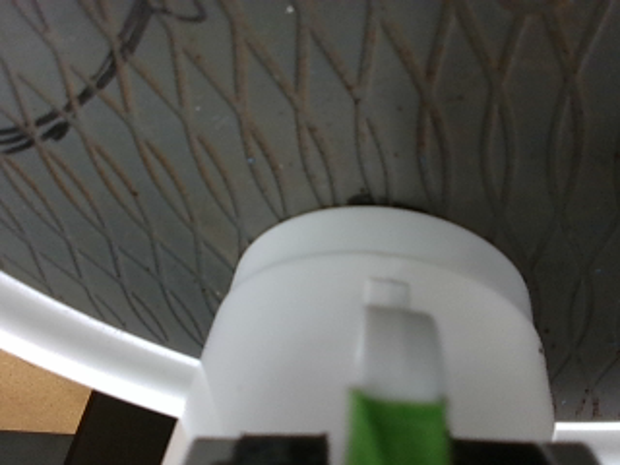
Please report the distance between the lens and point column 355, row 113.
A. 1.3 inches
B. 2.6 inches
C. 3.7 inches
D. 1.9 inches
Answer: C. 3.7 inches
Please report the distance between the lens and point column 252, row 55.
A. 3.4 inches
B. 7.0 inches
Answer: A. 3.4 inches
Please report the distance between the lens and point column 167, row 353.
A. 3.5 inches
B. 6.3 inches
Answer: B. 6.3 inches
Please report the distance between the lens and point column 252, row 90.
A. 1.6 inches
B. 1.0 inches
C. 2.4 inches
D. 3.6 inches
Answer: D. 3.6 inches
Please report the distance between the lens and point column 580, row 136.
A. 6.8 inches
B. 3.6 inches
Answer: B. 3.6 inches
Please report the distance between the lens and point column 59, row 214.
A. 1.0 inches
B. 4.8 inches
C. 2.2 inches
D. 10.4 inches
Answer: B. 4.8 inches
